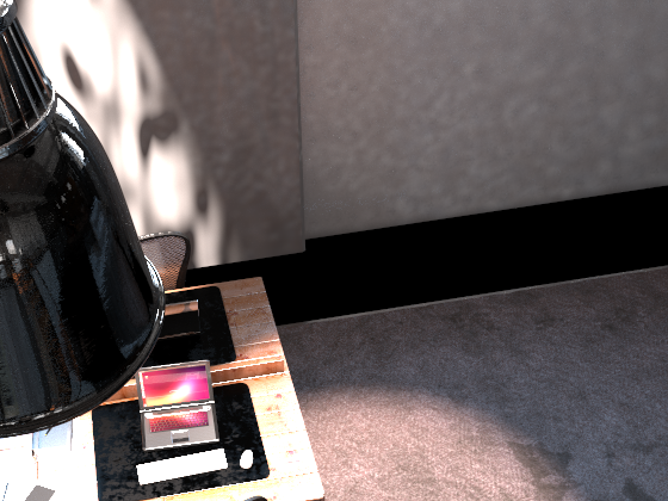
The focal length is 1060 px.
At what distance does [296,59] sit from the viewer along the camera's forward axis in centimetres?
670

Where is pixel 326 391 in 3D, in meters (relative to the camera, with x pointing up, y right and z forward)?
(-0.89, -0.05, 6.66)

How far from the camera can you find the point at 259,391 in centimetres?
562

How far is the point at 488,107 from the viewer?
7.66 metres

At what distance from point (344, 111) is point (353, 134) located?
0.20 meters

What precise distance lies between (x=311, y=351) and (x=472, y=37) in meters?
2.38

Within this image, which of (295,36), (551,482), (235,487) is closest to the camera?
(235,487)

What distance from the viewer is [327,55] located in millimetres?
7105

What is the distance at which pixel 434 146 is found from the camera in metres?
7.74

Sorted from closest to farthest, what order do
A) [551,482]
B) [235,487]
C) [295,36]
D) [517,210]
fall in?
[235,487]
[551,482]
[295,36]
[517,210]

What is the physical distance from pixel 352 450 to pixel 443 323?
4.23 feet

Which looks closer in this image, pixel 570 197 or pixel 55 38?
pixel 55 38

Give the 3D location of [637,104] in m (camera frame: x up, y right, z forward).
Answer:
(1.06, 2.18, 7.95)

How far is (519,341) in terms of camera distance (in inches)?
276

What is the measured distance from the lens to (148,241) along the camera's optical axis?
622 cm

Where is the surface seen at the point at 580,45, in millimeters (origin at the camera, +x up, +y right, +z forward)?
(1411, 1687, 7534)

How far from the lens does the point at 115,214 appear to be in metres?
1.32

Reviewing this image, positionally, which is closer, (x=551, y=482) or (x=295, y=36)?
(x=551, y=482)

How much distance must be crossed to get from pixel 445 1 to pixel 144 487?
12.5ft

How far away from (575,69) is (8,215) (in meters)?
6.90

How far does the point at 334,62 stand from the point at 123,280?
5.96m

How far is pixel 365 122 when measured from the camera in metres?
7.49

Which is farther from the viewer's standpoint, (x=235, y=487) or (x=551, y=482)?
(x=551, y=482)
